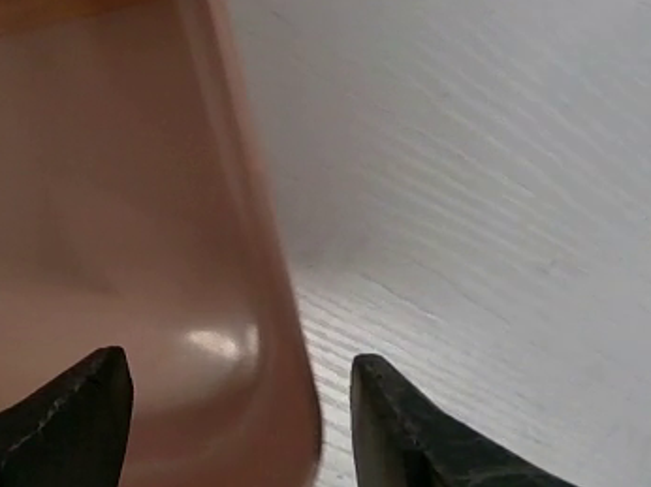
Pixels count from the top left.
| remaining fingertip advance to the glossy pink tray @ column 15, row 188 | 40 mm |
| sideways offset of the glossy pink tray @ column 15, row 188 from fingertips | 50 mm left |
